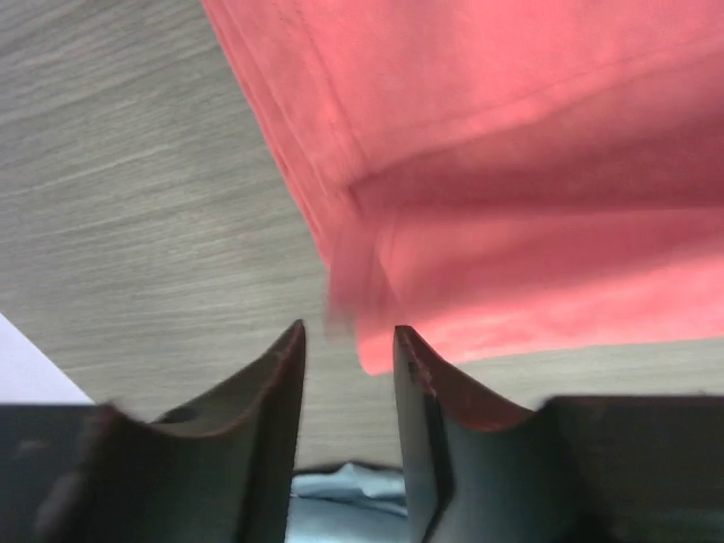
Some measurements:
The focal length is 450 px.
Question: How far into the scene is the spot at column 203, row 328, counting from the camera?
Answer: 0.253 m

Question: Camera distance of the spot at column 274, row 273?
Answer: 0.217 m

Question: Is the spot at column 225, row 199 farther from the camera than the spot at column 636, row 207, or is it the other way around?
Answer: the spot at column 225, row 199

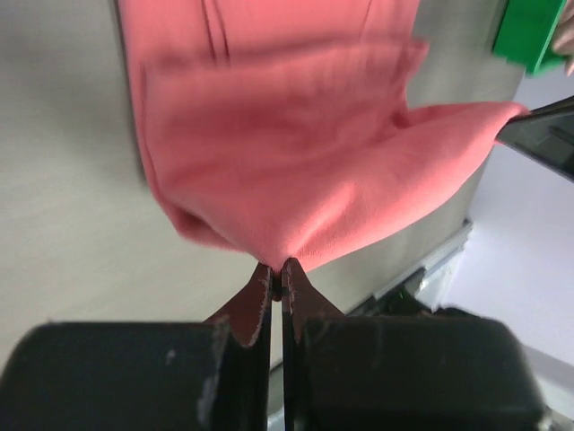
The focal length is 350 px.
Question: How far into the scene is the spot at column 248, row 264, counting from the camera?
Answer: 0.326 m

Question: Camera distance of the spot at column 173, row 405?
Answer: 0.029 m

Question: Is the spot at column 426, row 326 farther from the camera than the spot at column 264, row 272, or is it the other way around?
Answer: the spot at column 264, row 272

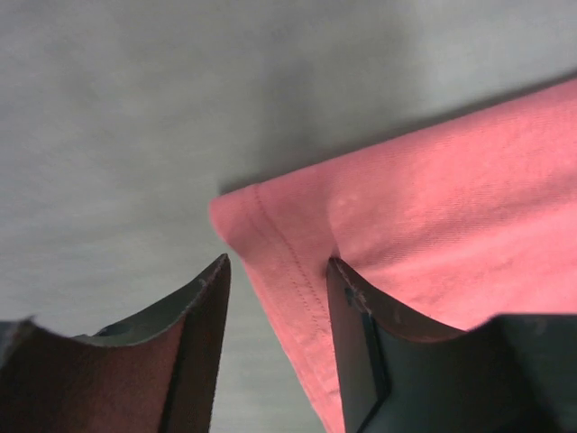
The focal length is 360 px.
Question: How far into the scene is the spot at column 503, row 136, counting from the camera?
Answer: 0.110 m

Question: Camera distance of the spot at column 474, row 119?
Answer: 0.110 m

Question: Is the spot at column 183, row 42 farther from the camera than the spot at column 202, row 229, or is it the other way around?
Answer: the spot at column 202, row 229

